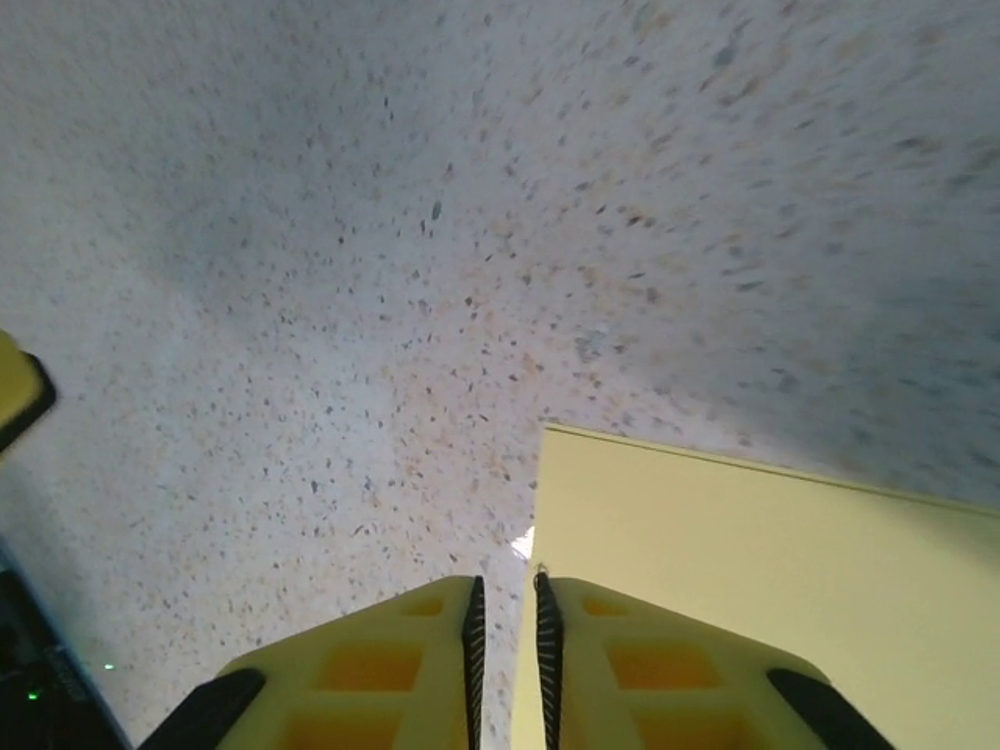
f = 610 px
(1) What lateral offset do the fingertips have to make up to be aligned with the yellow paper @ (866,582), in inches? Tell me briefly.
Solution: About 2.8 inches right.
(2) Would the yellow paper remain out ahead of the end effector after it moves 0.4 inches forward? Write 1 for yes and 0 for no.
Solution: 1
